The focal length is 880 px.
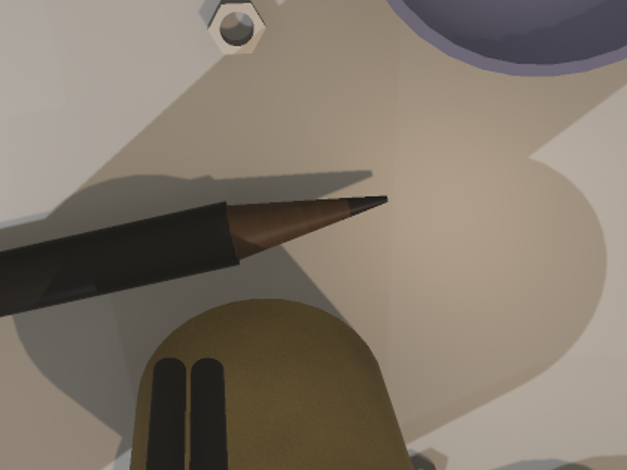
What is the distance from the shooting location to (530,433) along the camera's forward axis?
297mm

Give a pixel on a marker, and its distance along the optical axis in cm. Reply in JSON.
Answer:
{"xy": [90, 264], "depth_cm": 23.3}

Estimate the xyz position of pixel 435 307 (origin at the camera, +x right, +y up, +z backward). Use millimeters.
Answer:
(37, -22, -272)

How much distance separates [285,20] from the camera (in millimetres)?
229

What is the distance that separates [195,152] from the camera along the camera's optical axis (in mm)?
241

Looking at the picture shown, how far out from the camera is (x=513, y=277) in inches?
10.65

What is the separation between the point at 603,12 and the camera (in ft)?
0.736

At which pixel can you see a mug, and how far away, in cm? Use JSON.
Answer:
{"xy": [301, 436], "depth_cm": 20.6}

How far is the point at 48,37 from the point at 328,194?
0.088 m

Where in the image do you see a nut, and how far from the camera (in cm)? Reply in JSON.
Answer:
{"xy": [243, 43], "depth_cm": 22.4}

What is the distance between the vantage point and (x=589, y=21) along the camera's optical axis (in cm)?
22.4

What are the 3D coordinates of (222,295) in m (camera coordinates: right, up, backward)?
(-0.027, -0.018, -0.262)

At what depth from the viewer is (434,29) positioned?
8.26 inches

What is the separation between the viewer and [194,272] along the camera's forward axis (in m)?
0.240
